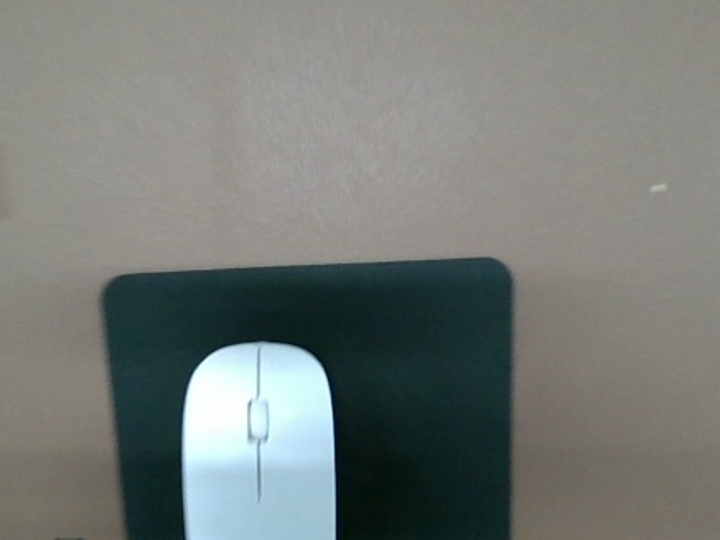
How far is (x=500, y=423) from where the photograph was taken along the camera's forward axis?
26.6 cm

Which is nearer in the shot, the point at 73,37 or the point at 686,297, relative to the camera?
the point at 73,37

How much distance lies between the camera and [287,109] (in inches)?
9.83

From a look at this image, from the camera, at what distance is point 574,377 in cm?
26.9

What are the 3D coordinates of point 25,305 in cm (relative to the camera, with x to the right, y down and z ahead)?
(-13.4, 1.4, 24.6)

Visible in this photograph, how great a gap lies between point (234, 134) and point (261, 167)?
1.6 centimetres

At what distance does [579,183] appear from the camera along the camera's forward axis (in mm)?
262

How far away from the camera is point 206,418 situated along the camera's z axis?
235mm

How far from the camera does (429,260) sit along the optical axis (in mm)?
259

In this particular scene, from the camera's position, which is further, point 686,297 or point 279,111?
point 686,297

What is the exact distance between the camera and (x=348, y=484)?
26.3cm

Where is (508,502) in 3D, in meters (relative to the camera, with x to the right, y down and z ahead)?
(0.063, 0.099, 0.268)

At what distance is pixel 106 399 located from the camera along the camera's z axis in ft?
0.827

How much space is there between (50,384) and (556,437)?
0.211 m

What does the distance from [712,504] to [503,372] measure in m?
0.112

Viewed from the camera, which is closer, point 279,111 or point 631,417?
point 279,111

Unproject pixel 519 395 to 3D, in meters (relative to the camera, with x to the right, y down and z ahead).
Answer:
(0.066, 0.053, 0.267)

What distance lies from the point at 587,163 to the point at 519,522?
15.2cm

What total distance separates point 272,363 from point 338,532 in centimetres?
8.2

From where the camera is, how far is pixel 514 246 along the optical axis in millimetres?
262

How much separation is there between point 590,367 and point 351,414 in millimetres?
101
